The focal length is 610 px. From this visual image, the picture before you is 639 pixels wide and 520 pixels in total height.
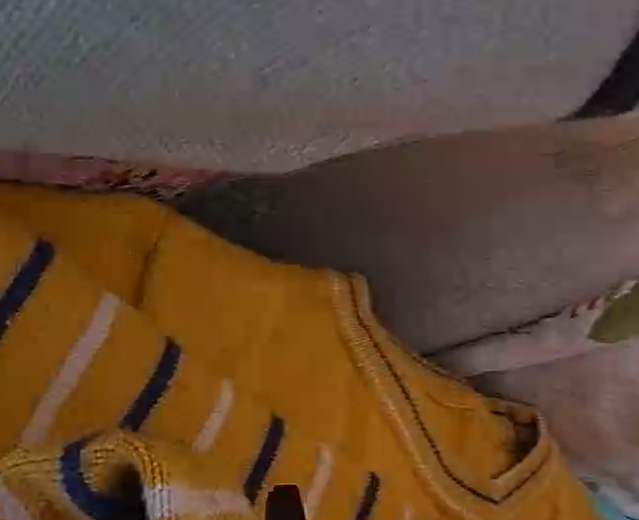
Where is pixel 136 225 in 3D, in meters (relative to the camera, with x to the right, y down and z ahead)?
(-0.049, -0.010, 0.160)

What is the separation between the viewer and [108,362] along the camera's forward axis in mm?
135

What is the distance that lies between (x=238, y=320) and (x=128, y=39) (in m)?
0.120

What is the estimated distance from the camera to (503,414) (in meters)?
0.277

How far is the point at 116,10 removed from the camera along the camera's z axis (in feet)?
0.209

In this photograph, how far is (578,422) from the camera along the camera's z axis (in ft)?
0.886

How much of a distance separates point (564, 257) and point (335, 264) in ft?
0.325

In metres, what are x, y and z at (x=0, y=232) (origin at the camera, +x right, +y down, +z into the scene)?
(-0.070, -0.008, 0.122)

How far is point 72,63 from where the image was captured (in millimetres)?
74

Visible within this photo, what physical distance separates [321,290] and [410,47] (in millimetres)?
155

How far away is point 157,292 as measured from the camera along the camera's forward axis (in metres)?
0.161

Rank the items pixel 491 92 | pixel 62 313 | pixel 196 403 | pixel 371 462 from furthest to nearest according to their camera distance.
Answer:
pixel 371 462 > pixel 196 403 > pixel 62 313 > pixel 491 92

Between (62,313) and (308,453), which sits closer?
(62,313)

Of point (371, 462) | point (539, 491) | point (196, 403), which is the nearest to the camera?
point (196, 403)

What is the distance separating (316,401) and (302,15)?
0.477 feet

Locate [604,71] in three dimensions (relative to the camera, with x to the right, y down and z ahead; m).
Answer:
(0.037, -0.025, 0.070)

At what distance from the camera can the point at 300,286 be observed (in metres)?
0.211

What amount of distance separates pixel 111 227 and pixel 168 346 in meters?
0.035

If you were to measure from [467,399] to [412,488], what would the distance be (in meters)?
0.061

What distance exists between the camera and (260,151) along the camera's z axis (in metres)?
0.112

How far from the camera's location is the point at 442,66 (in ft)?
0.244

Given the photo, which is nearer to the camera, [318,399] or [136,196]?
[136,196]

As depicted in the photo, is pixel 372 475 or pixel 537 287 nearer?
pixel 372 475
